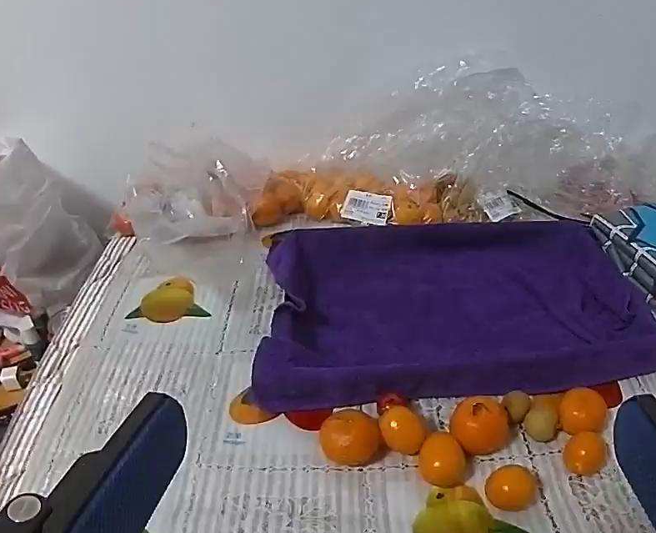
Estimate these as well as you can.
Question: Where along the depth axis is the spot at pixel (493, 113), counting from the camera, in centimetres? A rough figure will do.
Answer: 62 cm

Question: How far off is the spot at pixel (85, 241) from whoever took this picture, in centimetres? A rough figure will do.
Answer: 68 cm

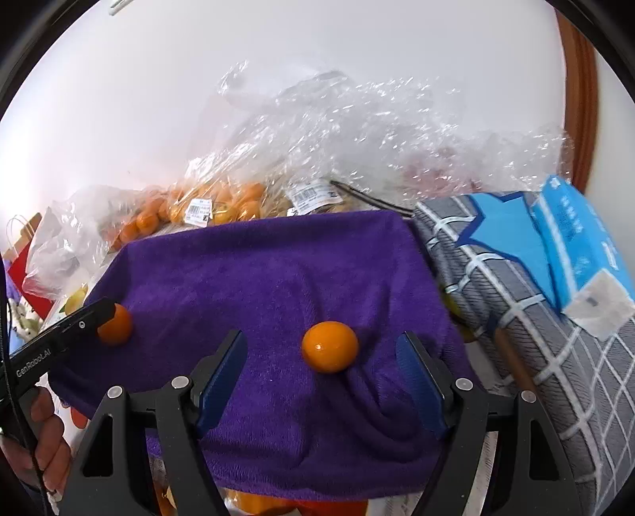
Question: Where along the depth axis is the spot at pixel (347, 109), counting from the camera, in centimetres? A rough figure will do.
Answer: 27 cm

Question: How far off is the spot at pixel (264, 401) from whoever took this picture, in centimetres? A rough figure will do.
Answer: 13 cm

